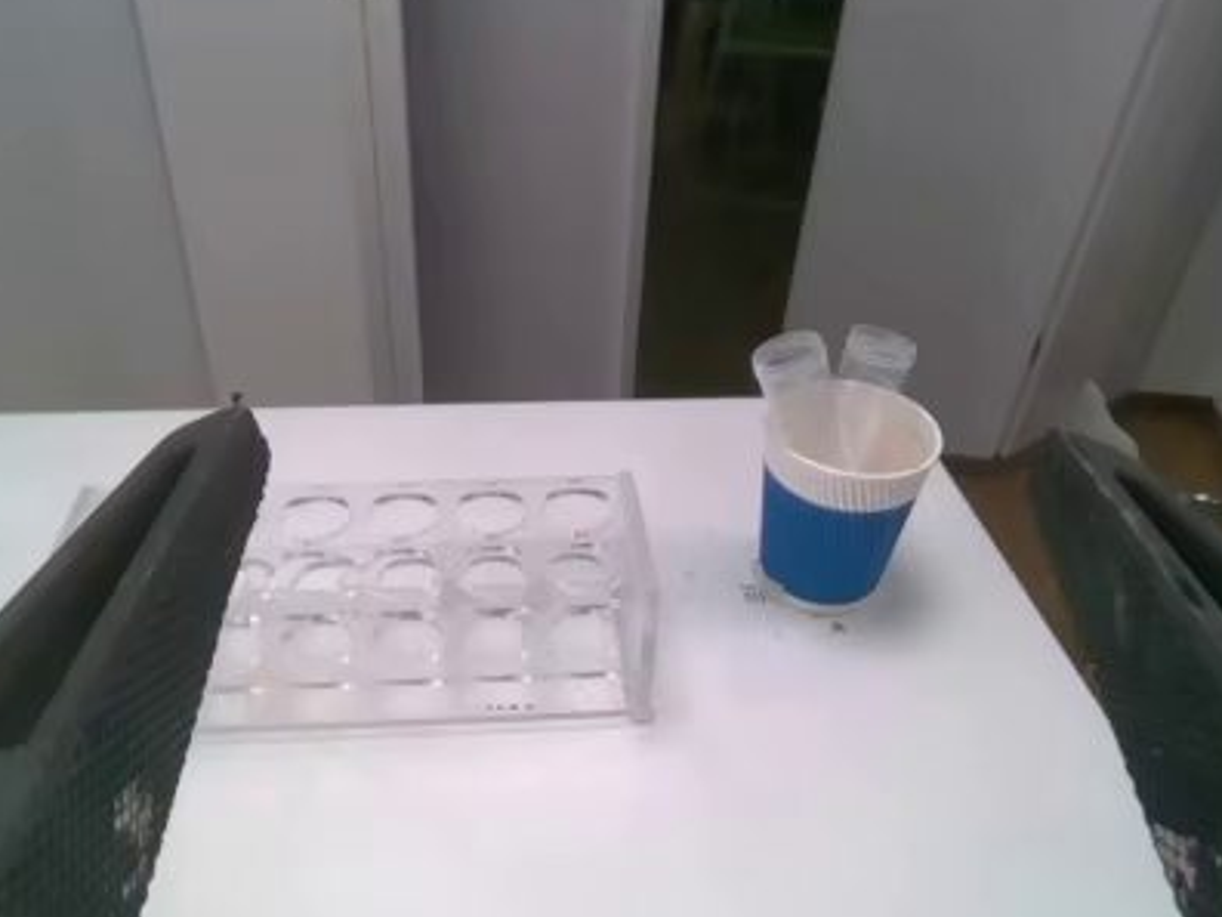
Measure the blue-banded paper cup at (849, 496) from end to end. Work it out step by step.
Real size ≈ 10.4 cm
Edges: (843, 608), (856, 383)
Size in the image = √((856 - 843)² + (608 - 383)²) = 225 px
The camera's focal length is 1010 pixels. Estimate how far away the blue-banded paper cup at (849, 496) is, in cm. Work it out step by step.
Depth = focal length × real size / size in the image = 1010 × 10.4 / 225 = 46.7 cm
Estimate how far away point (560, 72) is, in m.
1.082
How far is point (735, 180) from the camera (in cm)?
255.5
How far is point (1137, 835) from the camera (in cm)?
38.5
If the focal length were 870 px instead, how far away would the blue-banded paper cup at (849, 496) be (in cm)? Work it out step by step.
Depth = focal length × real size / size in the image = 870 × 10.4 / 225 = 40.2 cm
